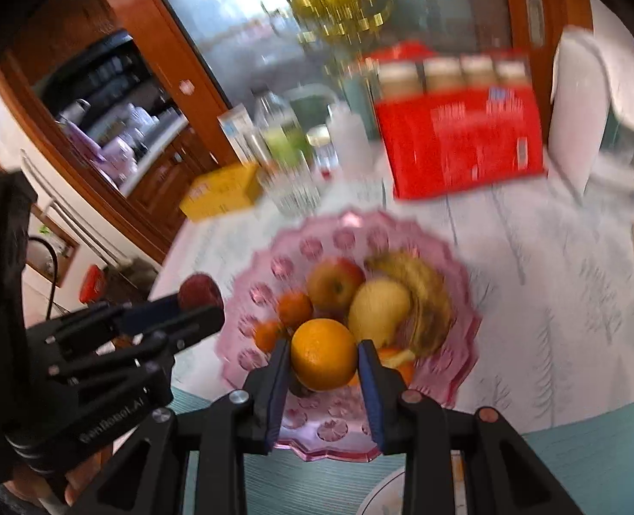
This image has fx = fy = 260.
how far the spot at pixel <320, 64> from the spot at pixel <326, 418>
Report lengths in mm. Return JSON.
=> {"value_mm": 581}
how far the spot at pixel <230, 240> from the spot at pixel <280, 196>
Report lengths in mm. Return JSON.
=> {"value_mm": 129}
how far the spot at pixel <478, 183> from the spot at pixel <386, 142>
Report lengths in mm. Return JSON.
=> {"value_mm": 152}
Give me the range from the camera to the spot at pixel <230, 240>. Report lengths in mm. Return JSON.
=> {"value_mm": 472}
Which has the larger depth value, the spot at pixel <411, 120> or the spot at pixel <280, 196>? Return JSON.
=> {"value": "spot at pixel <280, 196>"}
